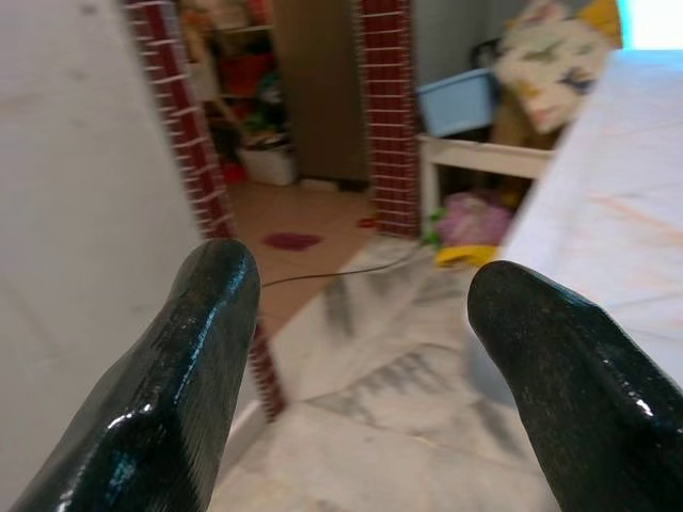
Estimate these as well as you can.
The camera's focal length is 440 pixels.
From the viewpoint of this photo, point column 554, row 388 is 72 mm away.
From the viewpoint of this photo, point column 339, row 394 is 1075 mm away.
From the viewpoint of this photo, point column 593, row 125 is 480 mm away.
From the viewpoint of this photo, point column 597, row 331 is 68 mm away.
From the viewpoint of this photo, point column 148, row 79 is 649 mm away.
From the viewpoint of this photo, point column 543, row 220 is 320 mm away.
